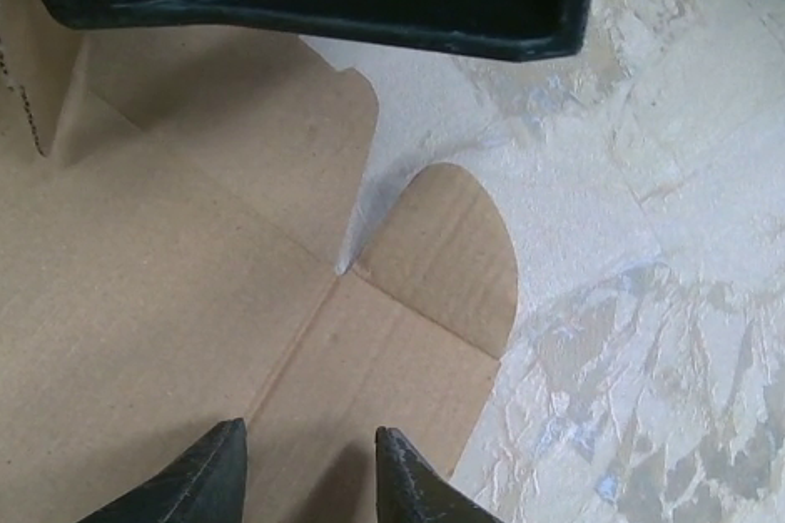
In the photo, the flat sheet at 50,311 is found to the left of the gripper.
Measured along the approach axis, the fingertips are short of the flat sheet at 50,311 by 1.7 centimetres.
